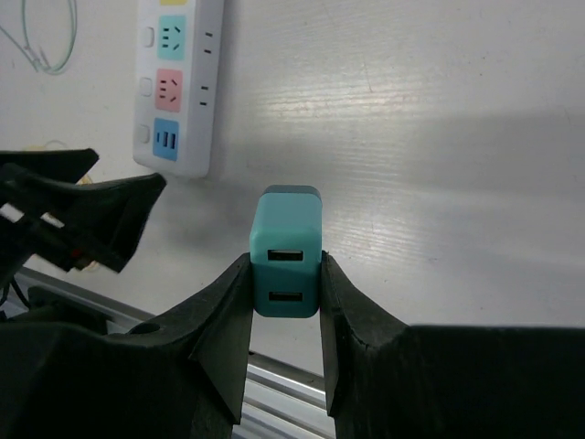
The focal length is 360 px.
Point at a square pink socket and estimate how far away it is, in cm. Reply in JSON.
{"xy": [169, 80], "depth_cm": 30.6}
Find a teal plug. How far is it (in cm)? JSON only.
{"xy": [285, 237], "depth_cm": 12.6}
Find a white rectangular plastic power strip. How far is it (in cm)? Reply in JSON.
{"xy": [179, 31], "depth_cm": 29.2}
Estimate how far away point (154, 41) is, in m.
0.31
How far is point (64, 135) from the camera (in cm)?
46.3
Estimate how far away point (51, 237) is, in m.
0.24
